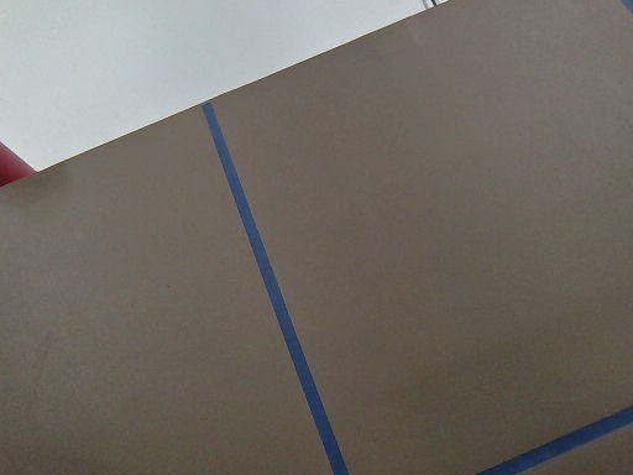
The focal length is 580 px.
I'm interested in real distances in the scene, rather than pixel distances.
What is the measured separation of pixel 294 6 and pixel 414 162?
35.2 cm

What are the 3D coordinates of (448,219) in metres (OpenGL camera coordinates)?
(0.108, 0.015, -0.470)

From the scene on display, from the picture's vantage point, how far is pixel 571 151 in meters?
0.47

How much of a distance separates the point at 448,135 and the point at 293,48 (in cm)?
29.2

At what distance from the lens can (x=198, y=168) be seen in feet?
1.75

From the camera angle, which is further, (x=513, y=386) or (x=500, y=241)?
(x=500, y=241)

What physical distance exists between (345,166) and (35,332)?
30.0cm

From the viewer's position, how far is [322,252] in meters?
0.48

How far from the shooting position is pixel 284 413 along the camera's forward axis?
429 mm

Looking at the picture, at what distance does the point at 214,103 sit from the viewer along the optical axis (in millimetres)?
561

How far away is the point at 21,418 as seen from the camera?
464mm

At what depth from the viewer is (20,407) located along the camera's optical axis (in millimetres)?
468

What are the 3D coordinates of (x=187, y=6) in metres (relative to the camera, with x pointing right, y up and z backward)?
(-0.171, 0.306, -0.774)

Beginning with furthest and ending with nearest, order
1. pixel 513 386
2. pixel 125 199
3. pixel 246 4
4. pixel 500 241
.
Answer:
pixel 246 4, pixel 125 199, pixel 500 241, pixel 513 386

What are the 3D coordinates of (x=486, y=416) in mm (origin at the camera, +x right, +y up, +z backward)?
(121, -127, -403)

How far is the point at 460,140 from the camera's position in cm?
49.8

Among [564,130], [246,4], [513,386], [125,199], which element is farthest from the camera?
[246,4]

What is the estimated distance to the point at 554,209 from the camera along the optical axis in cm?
45.7

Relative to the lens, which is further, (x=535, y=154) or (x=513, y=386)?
(x=535, y=154)

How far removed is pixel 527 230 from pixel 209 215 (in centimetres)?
26.9

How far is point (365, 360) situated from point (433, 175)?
0.17m

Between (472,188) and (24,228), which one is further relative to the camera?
(24,228)

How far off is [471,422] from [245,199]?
0.861 ft
